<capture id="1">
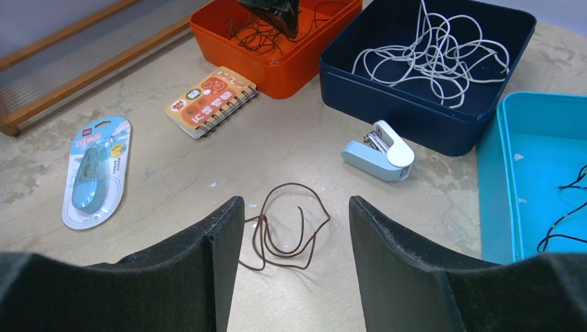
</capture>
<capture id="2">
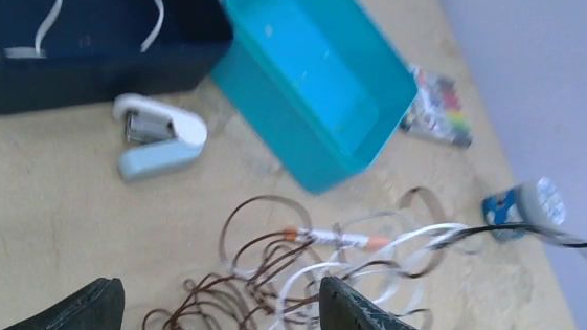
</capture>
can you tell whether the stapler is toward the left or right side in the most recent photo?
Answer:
Left.
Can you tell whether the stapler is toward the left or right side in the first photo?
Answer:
Right.
